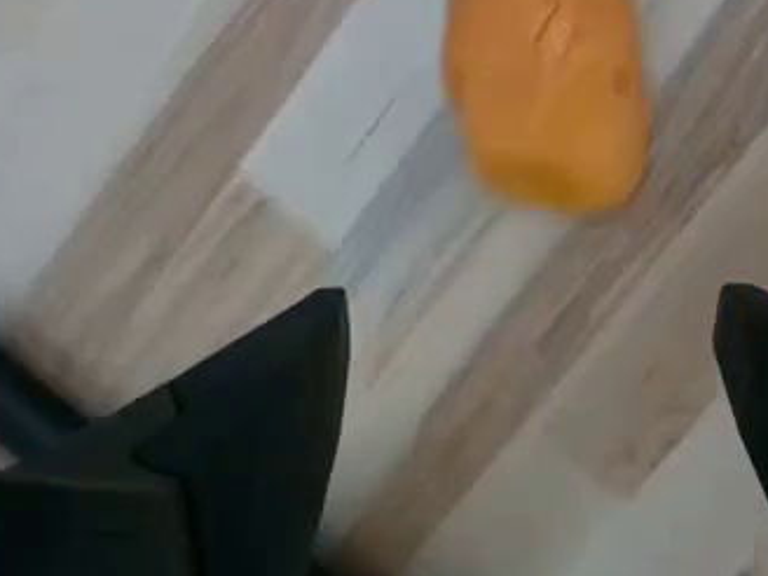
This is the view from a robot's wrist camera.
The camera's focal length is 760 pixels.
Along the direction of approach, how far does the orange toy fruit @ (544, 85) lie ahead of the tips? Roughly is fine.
The orange toy fruit @ (544, 85): 10 cm.
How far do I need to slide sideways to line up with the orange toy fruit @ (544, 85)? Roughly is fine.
1 cm right to line up with the orange toy fruit @ (544, 85).
